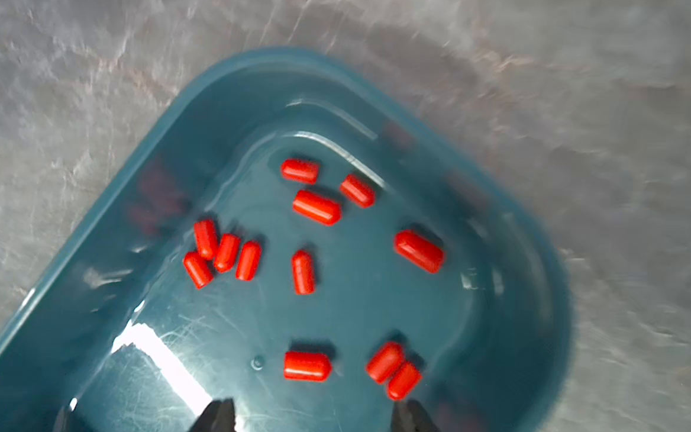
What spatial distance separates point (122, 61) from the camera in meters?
0.208

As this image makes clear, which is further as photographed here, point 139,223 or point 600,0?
point 600,0

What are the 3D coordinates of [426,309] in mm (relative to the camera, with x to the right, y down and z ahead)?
(39, 42, 202)

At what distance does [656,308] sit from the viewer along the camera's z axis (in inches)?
8.06

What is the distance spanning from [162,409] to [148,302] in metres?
0.051

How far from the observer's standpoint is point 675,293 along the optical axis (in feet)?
0.673

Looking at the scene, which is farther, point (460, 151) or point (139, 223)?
point (460, 151)

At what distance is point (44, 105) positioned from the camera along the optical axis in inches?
8.16

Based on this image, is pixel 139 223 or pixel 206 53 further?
pixel 206 53

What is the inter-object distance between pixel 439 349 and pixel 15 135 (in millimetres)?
254

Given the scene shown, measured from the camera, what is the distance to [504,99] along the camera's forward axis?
207 millimetres

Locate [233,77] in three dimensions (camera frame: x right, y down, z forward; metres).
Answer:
(-0.043, -0.049, 0.146)

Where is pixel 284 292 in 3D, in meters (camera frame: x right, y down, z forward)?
(-0.032, 0.036, 0.202)

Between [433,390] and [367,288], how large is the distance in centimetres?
5.5

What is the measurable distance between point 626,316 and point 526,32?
0.137 metres

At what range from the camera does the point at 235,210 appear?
204mm

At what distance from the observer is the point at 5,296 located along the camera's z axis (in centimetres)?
20.4

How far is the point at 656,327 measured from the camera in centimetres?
20.4

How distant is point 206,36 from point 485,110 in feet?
0.497

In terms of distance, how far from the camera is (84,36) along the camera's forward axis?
0.209 metres

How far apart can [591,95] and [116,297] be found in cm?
25.2
